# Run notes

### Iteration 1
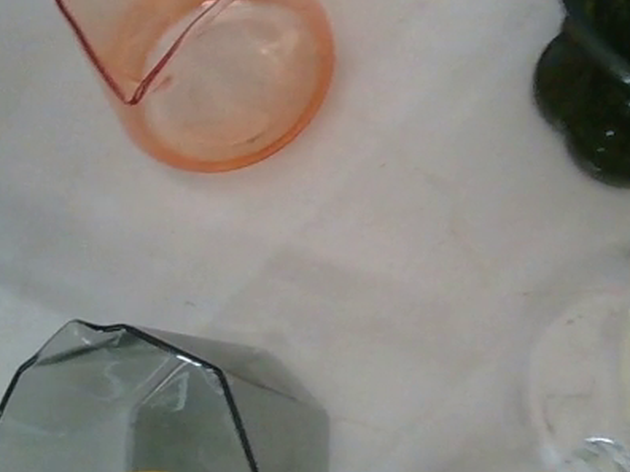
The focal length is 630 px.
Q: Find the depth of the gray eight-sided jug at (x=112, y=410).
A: 167mm from the camera.

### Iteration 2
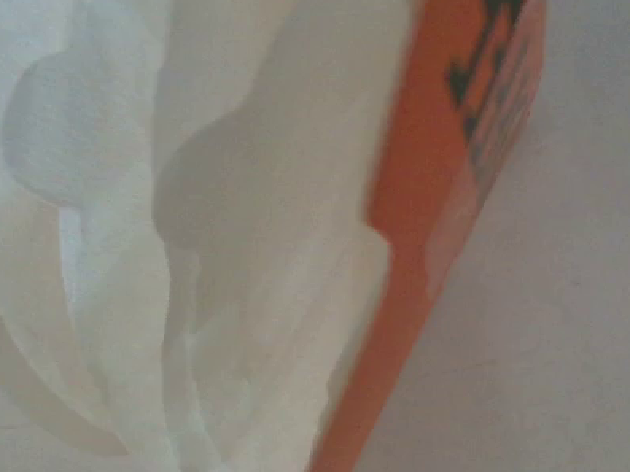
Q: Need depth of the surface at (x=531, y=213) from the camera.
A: Somewhere near 169mm.
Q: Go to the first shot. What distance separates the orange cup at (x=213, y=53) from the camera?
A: I'd estimate 310mm.

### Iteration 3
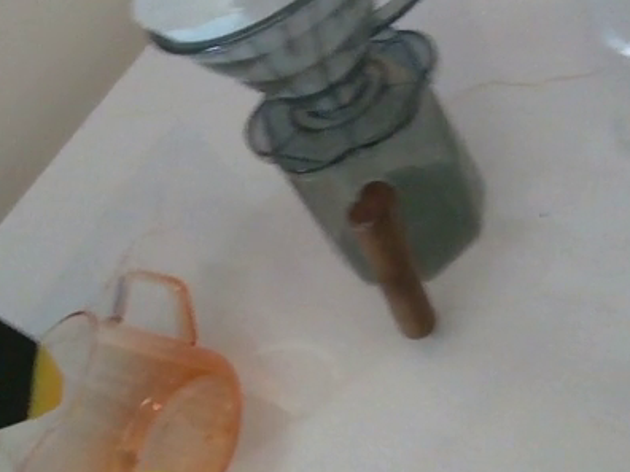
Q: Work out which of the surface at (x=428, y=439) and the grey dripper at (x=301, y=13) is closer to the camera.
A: The grey dripper at (x=301, y=13) is the nearer one.
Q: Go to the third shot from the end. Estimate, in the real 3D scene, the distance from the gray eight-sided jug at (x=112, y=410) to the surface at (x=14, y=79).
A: Approximately 227mm.
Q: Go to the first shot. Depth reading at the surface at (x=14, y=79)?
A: 329mm from the camera.

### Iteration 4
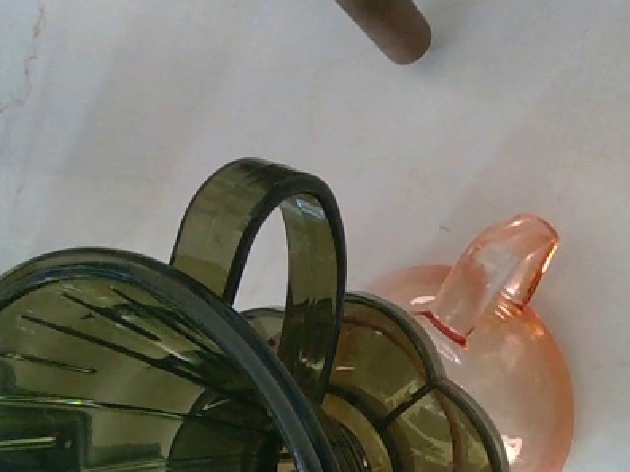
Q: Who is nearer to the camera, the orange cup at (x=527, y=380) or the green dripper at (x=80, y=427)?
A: The green dripper sits closer.
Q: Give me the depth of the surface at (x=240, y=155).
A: Somewhere near 308mm.
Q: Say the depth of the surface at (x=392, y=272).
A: The depth is 262mm.
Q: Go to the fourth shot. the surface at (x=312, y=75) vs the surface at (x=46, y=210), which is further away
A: My answer is the surface at (x=46, y=210).
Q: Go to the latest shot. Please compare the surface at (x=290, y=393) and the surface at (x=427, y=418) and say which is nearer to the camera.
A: It's the surface at (x=290, y=393).
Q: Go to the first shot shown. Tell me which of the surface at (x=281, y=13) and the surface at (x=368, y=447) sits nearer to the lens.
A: Should be the surface at (x=368, y=447).
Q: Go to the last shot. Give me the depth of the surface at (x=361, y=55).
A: Maybe 275mm.
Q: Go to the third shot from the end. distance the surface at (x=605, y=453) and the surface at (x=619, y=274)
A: I'd say 48mm.
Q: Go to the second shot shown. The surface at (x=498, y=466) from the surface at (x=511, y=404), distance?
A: Straight line: 17mm.
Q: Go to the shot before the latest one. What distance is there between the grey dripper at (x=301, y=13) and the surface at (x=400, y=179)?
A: It's about 95mm.
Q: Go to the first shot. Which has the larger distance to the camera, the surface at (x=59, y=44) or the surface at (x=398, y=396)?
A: The surface at (x=59, y=44) is further away.
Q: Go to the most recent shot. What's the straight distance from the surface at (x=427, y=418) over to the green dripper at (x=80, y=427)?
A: Estimated: 80mm.
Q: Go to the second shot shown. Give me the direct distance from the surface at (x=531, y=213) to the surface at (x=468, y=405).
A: About 55mm.
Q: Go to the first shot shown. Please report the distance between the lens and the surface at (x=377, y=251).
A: I'd say 267mm.
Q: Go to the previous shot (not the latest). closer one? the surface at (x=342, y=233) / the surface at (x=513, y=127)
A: The surface at (x=342, y=233), I think.
